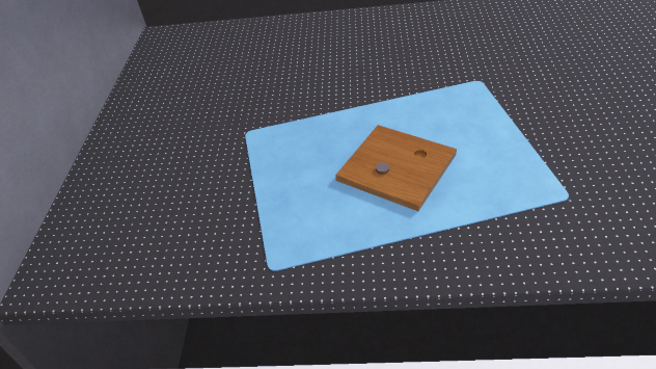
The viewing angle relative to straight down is 45°.
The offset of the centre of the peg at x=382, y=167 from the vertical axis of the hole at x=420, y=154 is 2.7 inches.
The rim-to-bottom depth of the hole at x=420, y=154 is 0.2 inches.
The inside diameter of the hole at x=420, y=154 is 0.8 inches.
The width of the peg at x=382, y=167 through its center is 0.8 inches.
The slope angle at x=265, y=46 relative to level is 0°.
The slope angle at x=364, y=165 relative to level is 0°.
